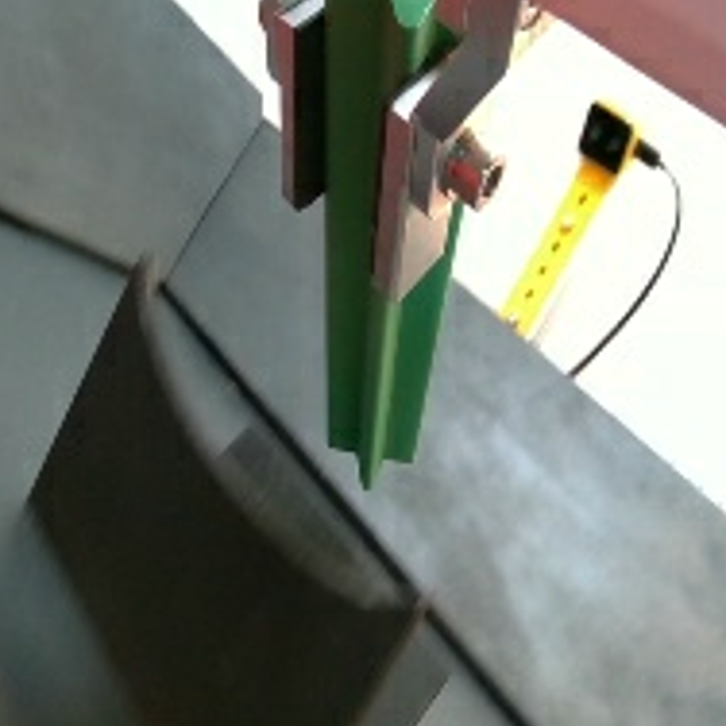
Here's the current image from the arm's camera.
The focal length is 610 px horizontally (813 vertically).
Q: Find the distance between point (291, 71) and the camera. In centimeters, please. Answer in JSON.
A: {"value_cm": 12.9}
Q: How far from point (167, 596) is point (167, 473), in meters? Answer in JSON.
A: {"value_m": 0.026}
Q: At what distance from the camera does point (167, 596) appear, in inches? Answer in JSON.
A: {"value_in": 6.6}
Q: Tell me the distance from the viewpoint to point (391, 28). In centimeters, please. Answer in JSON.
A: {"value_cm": 12.1}
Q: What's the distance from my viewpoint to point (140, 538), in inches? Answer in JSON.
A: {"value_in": 6.8}
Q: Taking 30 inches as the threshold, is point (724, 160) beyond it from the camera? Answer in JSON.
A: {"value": false}
